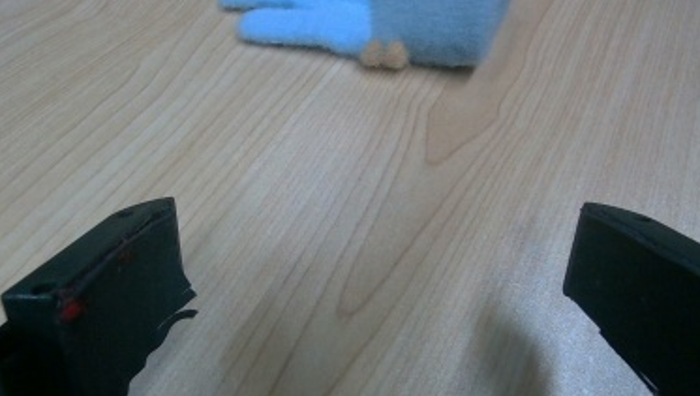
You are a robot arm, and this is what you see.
- the spot at (243, 19) depth from viewpoint: 0.18 meters
- the spot at (237, 314) depth from viewpoint: 0.11 meters
- the spot at (522, 211) depth from viewpoint: 0.13 meters
- the spot at (96, 299) depth from viewpoint: 0.06 meters
- the spot at (695, 70) depth from viewpoint: 0.16 meters
- the spot at (258, 389) depth from viewpoint: 0.10 meters
